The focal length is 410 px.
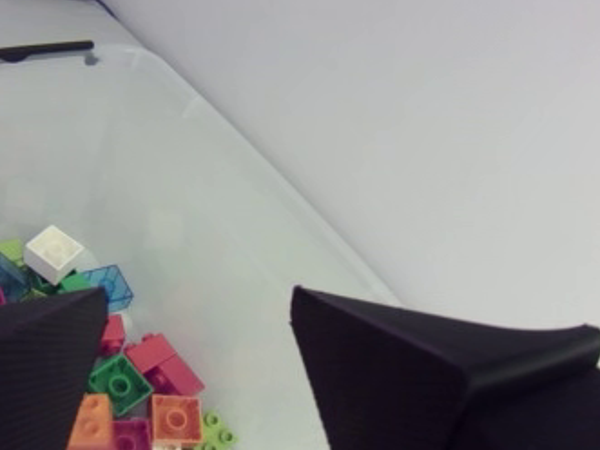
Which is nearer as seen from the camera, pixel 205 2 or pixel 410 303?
pixel 410 303

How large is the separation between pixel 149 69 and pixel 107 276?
15.8cm

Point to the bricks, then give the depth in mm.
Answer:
(133, 401), 221 mm

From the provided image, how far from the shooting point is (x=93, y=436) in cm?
15.0

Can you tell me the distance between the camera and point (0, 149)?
0.200m

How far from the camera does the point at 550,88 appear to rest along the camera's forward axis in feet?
1.071

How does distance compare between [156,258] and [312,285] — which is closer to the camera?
[312,285]

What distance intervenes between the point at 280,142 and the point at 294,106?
53mm

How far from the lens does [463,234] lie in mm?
421

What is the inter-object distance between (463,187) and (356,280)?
27.1cm

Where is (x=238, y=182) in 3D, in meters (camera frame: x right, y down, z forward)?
(-0.032, -0.022, 0.215)

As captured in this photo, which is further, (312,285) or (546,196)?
(546,196)

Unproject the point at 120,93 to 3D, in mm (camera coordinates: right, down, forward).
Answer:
(-115, -86, 240)

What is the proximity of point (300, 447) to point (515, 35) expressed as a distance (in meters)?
0.385

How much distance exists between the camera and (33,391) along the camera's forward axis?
0.058 meters

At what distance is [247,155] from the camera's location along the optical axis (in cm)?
21.1

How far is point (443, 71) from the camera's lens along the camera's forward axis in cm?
38.6

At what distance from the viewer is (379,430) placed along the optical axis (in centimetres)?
7.3
